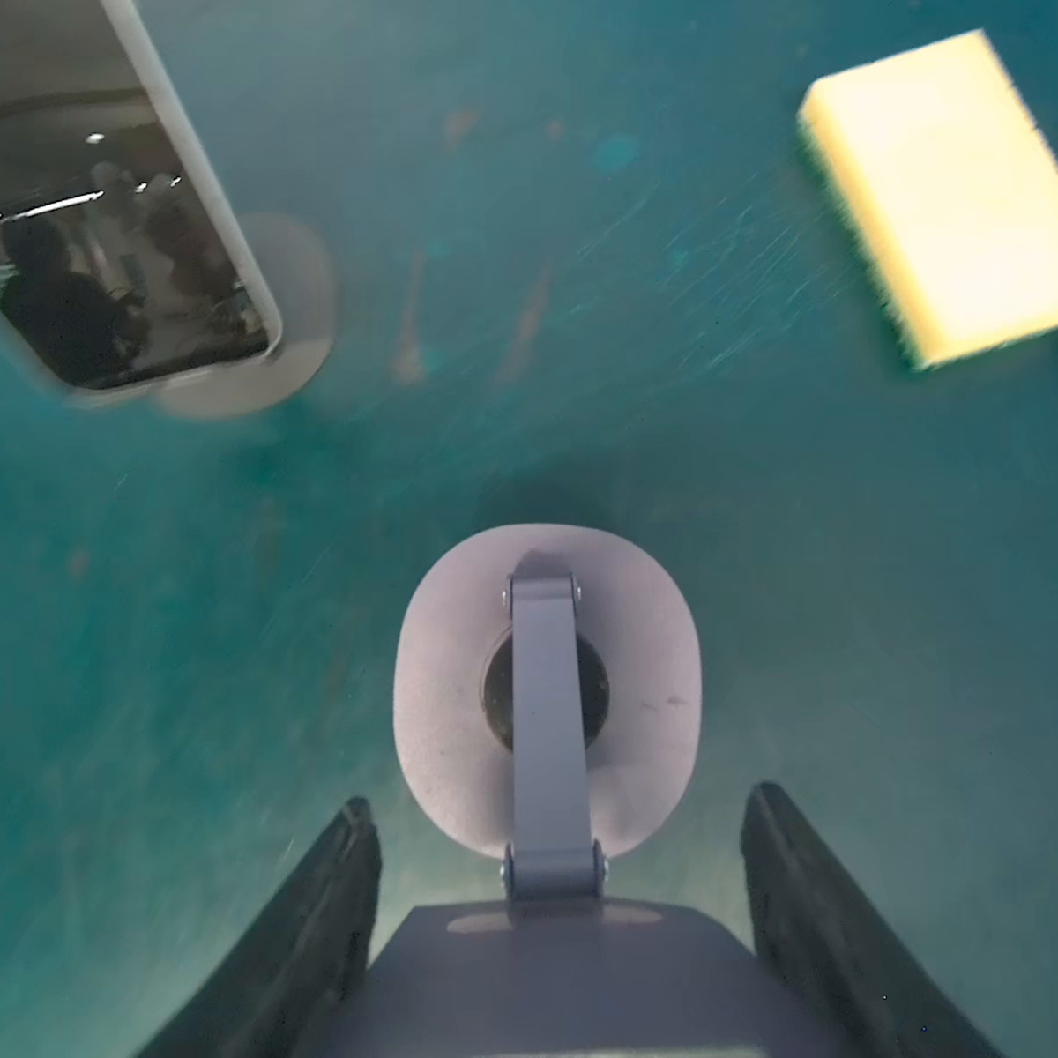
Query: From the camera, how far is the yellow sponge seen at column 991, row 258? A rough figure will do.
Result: 8 in, roughly.
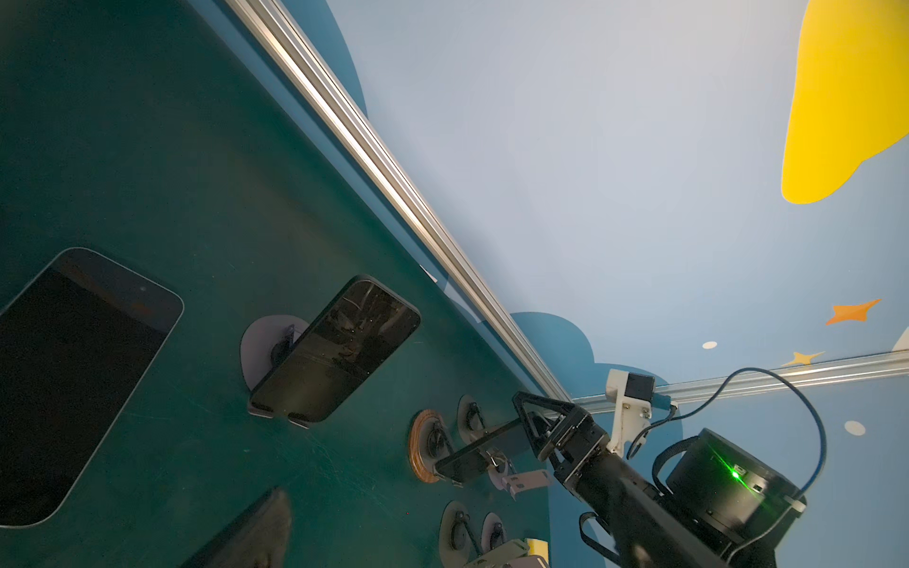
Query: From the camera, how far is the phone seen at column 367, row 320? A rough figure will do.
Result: 10 in, roughly.
